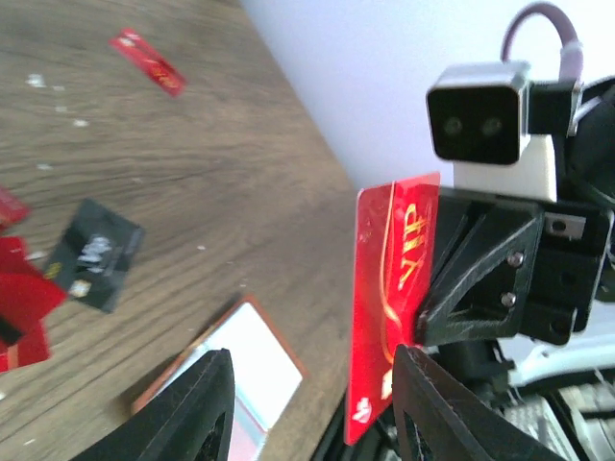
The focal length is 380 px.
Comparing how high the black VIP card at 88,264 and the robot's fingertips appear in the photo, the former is higher.
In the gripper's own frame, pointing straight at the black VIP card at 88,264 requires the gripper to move down.
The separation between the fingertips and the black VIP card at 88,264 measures 0.247 m.
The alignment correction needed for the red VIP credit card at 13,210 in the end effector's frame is 0.204 m left and 0.021 m down.
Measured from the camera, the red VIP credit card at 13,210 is 0.254 m away.
